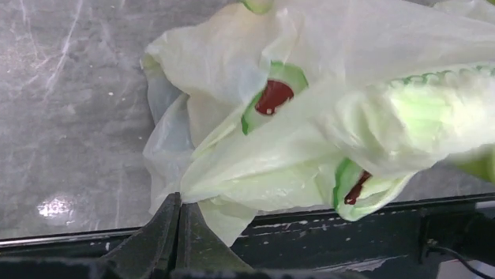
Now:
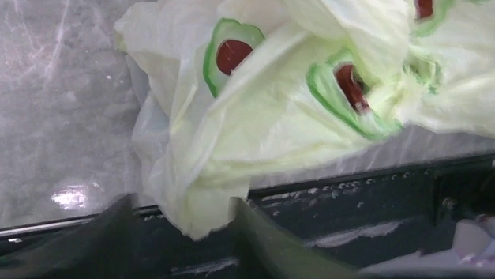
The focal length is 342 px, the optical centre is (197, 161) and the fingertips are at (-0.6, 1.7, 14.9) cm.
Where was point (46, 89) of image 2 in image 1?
[46, 101]
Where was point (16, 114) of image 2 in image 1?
[12, 124]
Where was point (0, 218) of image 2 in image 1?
out of view
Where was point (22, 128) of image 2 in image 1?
[17, 138]
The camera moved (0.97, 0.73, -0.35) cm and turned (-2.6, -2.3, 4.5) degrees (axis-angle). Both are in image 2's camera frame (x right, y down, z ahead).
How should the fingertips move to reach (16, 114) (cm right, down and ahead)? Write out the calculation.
In image 1: (12, 124)
Lens distortion: small
With the camera's turn undone = (12, 124) rotated by (2.6, 2.3, -4.5) degrees = (26, 123)
Parallax in x = 26 - 16 = 10 px
Pixels from centre = 26 - 197 = -171 px
Depth = (focal length * move right - pixels from centre * move ahead) / parallax = (342 * 0.97 - (-171) * (-0.35)) / 10 = (331.74 - 59.85) / 10 = 271.89 / 10 = 27.2 cm
Right of the camera = (x - centre x) * depth / focal length = (16 - 197) * 27.2 / 342 = -14.4 cm
Down from the camera = (y - centre y) * depth / focal length = (114 - 161) * 27.2 / 342 = -3.7 cm
Offset = (right, down, depth) - fingertips = (-14.4, -3.7, 27.2) - (-0.6, 1.7, 14.9) = (-13.8, -5.4, 12.3) cm
Between the fingers? no
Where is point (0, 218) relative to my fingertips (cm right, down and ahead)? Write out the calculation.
In image 1: out of view, so can't triangulate
Estimated depth ~ 27.6 cm
Right of the camera ~ -16.1 cm
Down from the camera ~ 4.6 cm
Offset = (right, down, depth) - fingertips = (-16.1, 4.6, 27.6) - (-0.6, 1.7, 14.9) = (-15.5, 2.9, 12.7) cm
Between the fingers? no
